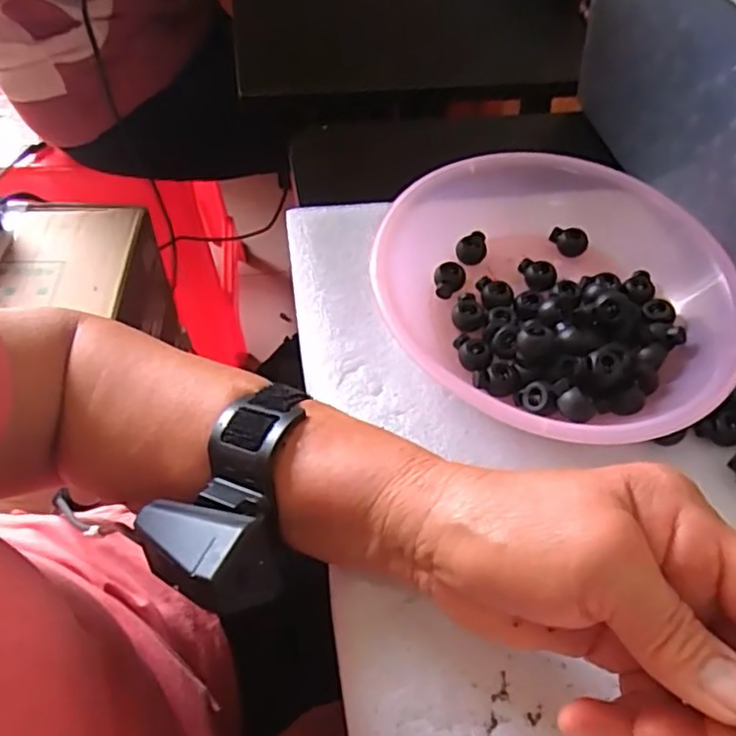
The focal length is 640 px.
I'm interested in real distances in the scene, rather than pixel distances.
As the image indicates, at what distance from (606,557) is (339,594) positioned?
0.130m

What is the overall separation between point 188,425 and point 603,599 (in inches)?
7.16

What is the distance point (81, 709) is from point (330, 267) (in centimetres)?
25.3

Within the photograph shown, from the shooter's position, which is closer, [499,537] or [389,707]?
[499,537]

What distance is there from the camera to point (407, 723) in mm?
253

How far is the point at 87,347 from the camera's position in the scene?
0.316 m

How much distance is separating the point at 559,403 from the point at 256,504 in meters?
0.150

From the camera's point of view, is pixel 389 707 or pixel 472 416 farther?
pixel 472 416

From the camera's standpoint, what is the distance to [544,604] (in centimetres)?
20.5

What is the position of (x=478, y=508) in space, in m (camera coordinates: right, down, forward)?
(0.038, 0.048, 0.221)

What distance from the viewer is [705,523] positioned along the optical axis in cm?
20.6

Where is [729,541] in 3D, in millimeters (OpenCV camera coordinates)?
(113, 54, 205)

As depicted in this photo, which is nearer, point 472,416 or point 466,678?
point 466,678

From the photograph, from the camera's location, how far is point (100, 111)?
0.747 meters

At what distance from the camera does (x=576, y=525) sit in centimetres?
20.1

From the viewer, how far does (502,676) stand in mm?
267

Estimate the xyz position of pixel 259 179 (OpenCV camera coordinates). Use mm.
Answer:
(-221, -383, 1292)

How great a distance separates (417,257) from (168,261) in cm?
68.5

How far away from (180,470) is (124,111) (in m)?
0.628

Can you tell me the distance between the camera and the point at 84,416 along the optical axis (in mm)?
302

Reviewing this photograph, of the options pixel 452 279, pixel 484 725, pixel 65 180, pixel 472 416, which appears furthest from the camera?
pixel 65 180

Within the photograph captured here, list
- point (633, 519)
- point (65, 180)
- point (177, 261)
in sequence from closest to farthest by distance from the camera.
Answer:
point (633, 519), point (65, 180), point (177, 261)

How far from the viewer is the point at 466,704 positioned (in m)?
0.259
